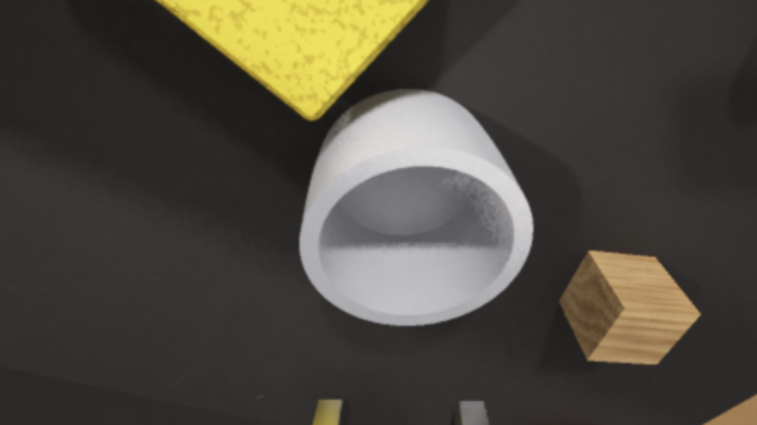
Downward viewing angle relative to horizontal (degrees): 53 degrees
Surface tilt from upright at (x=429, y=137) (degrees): 0 degrees
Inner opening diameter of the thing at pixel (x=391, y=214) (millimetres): 54 mm
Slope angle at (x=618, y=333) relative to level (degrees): 1 degree
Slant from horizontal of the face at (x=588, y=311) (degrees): 90 degrees
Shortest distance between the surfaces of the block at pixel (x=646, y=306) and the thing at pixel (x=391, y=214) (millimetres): 56 mm
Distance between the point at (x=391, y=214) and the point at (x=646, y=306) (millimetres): 99 mm
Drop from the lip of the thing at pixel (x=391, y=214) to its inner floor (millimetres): 37 mm
